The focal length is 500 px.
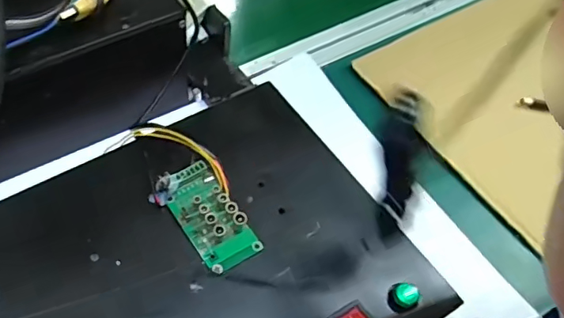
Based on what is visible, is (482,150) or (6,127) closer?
(6,127)

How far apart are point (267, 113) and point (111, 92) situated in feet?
0.454

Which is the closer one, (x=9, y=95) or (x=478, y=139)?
(x=9, y=95)

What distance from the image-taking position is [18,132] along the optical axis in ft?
1.339

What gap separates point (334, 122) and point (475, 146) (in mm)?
124

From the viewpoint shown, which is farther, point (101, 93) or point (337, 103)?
point (337, 103)

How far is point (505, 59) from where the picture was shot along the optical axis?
23.0cm

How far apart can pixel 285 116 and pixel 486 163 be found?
178mm

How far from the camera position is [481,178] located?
0.469m

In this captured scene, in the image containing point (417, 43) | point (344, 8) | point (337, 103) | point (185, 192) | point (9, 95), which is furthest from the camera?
point (344, 8)

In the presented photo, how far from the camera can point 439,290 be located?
357 mm

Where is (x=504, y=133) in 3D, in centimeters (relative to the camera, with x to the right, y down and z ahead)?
(17.3, -1.7, 43.4)

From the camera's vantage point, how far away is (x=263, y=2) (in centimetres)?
107.0

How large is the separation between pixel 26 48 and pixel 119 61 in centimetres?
9.3

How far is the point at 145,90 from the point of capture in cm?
43.8

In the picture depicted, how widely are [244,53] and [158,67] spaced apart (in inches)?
28.16

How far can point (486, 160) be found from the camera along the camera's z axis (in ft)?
1.503

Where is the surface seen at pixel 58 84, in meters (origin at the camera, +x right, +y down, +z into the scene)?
(-0.187, -0.062, 0.411)

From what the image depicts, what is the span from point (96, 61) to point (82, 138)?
0.229 feet

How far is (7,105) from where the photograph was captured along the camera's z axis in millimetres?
393

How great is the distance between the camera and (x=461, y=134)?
47.0cm

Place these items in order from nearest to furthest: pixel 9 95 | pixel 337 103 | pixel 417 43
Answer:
1. pixel 9 95
2. pixel 337 103
3. pixel 417 43

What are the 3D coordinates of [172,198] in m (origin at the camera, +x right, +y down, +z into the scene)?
(-0.078, 0.028, 0.349)
